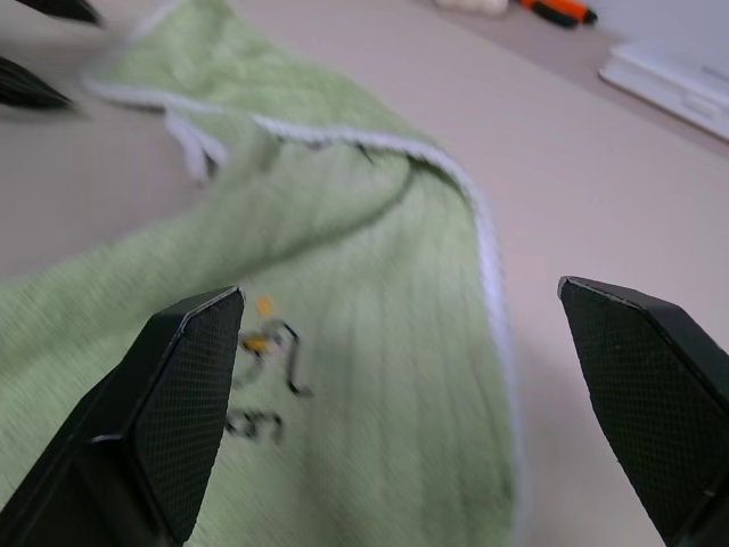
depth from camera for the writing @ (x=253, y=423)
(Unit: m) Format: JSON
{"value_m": 0.142}
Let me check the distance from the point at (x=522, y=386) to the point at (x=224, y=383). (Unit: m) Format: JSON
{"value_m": 0.118}
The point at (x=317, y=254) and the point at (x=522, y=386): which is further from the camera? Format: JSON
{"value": "point at (x=317, y=254)"}
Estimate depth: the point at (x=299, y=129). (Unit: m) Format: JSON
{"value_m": 0.262}
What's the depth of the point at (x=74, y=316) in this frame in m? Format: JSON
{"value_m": 0.157}
